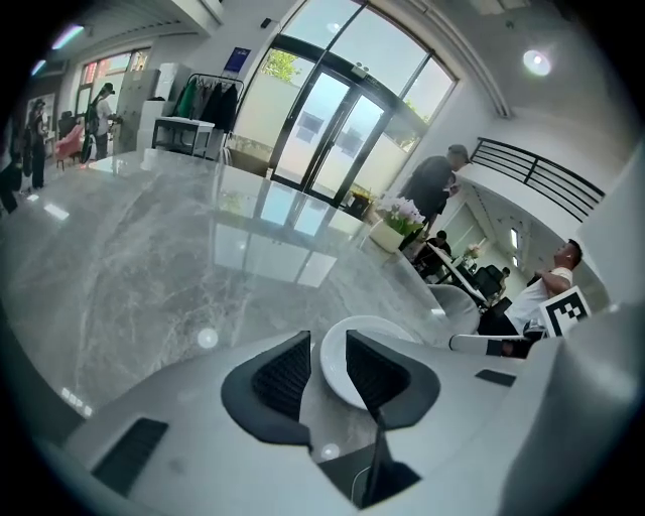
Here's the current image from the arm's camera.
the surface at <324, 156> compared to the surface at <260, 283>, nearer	surface at <260, 283>
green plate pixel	not in this picture
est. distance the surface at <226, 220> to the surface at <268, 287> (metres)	0.16
